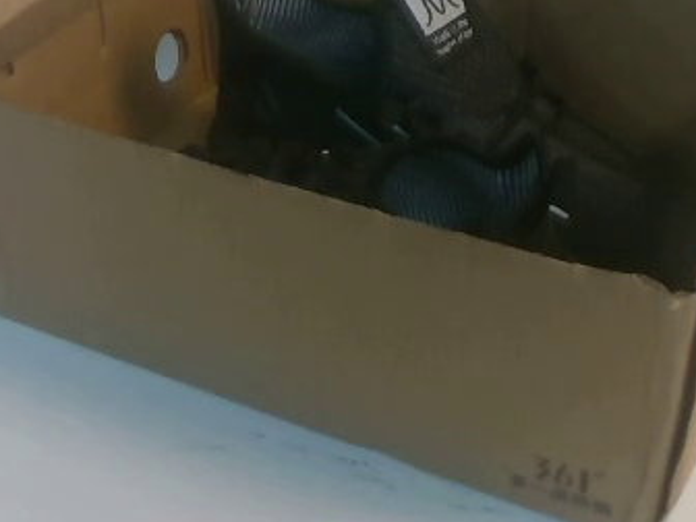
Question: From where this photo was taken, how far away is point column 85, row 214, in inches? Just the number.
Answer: 18.5

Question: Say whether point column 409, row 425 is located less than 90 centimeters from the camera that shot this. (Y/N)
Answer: Y

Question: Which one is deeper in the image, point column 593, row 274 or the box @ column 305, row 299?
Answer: box @ column 305, row 299

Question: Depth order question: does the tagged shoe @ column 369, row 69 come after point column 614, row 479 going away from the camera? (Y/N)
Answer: Y

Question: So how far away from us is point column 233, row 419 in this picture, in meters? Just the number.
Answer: 0.499

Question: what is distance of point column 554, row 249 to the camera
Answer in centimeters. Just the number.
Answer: 50.8

